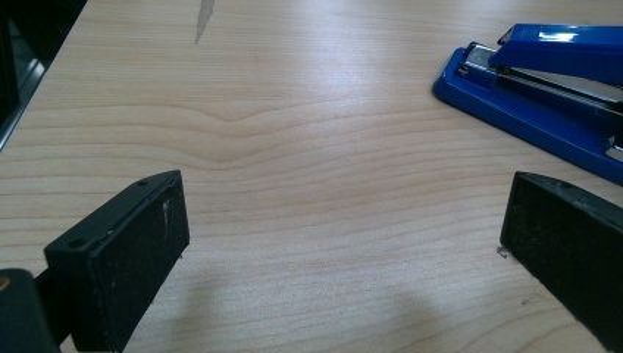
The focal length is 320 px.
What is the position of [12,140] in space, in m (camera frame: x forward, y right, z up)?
(0.132, -0.125, 0.015)

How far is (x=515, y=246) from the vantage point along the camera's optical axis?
0.077 m

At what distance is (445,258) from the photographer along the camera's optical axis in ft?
0.398

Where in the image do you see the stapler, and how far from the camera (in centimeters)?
(542, 94), 17.2 centimeters

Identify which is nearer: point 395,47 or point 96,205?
point 96,205

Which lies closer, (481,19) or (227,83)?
(227,83)

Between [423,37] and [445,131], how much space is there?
0.091 meters

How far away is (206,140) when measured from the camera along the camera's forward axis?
0.469 ft

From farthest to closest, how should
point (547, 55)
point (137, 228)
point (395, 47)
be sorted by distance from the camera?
point (395, 47), point (547, 55), point (137, 228)

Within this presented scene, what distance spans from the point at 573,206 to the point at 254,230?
3.70 inches

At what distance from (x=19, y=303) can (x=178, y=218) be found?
3.9 centimetres

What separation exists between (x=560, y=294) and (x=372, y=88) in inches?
5.32

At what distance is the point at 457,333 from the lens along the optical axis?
0.105 metres

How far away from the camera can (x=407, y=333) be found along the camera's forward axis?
0.340 ft

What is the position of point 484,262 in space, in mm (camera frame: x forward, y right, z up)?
(122, 66, -33)

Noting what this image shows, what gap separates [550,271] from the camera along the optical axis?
0.221 feet

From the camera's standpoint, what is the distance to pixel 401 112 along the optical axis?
0.552 ft

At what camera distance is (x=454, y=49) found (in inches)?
8.38
